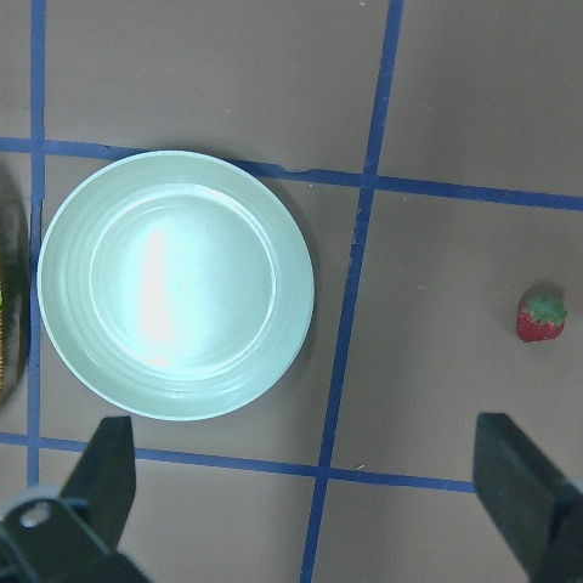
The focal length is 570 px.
Suppose a fan blew on the strawberry seen at (542, 312) from the side that faces the centre of the picture. Which way would it get pushed, right or left?
A. right
B. left
A. right
Would shoving the strawberry seen at (542, 312) rightward bring it closer to the middle of the picture?
A. yes
B. no
B. no
